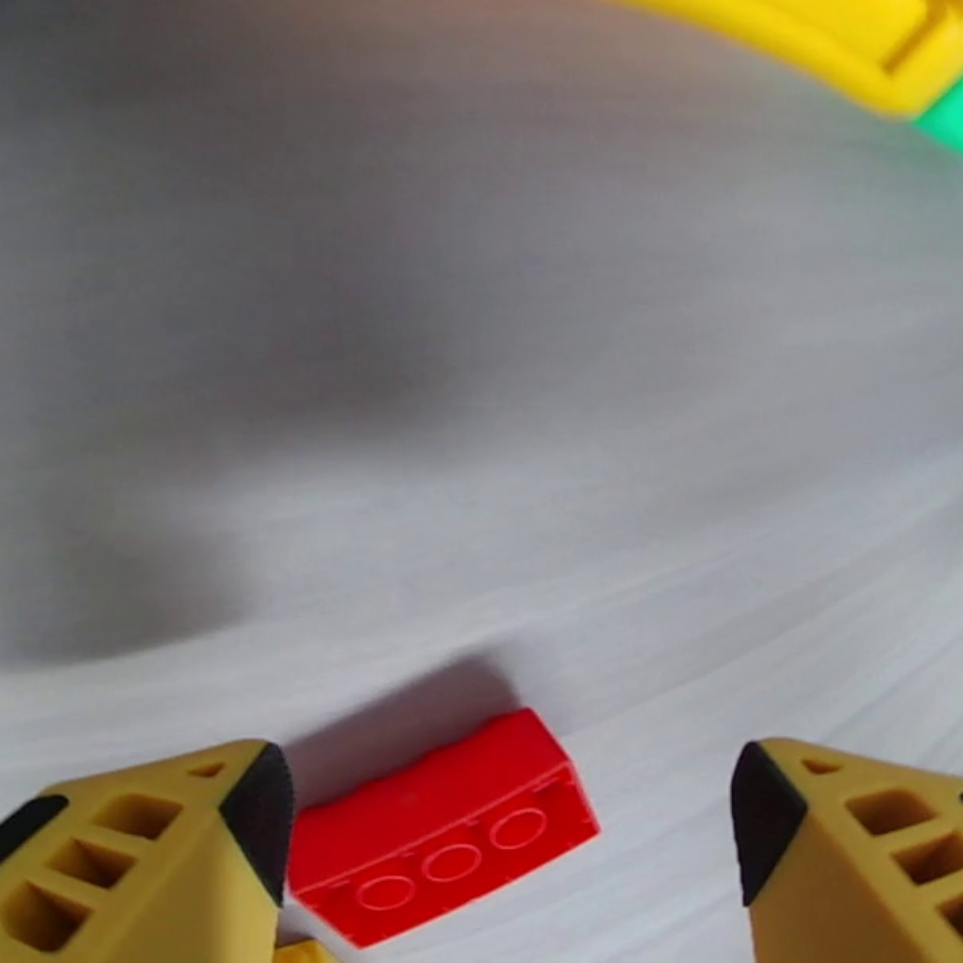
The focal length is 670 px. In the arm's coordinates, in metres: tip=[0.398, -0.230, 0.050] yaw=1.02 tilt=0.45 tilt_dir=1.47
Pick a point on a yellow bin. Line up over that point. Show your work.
Yellow bin: pixel (890, 54)
Where the gripper would land: (421, 668)
Error right in the picture: about 0.074 m
Error up in the picture: about 0.119 m
Picture right, in the arm's axes = (cos(yaw), sin(yaw)) = (cos(1.02), sin(1.02)) = (0.523, 0.852)
Picture up, in the arm's axes = (-sin(yaw), cos(yaw)) = (-0.852, 0.523)
Move = error right * picture right + error up * picture up = 0.074 * (0.523, 0.852) + 0.119 * (-0.852, 0.523) = (-0.063, 0.125) m
Target = tip + move = (0.398, -0.230) + (-0.063, 0.125) = (0.335, -0.105) m
Distance to move = sqrt((-0.063)^2 + 0.125^2) = 0.140 m
Lined up before moving (within 0.02 m)? 0.140 >= 0.02, so no
